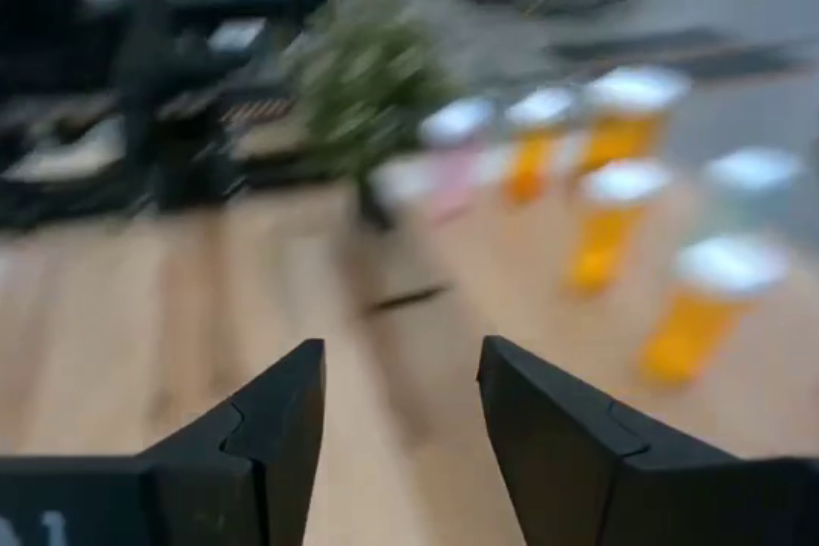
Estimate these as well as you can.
**Question:** Compared with the jaws, is the white cap at (731, 264) on the left or the right?
**Answer:** right

**Question:** How far in front of the end effector tip, along its axis, is the white cap at (731, 264) (cm)?
**Answer:** 6.8

